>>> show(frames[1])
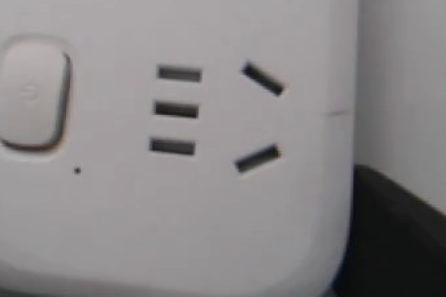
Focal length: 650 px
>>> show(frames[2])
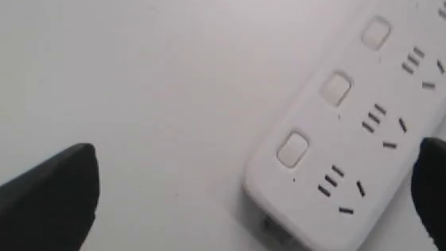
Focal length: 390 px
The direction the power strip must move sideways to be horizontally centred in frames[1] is right.
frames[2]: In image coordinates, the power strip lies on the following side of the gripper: right.
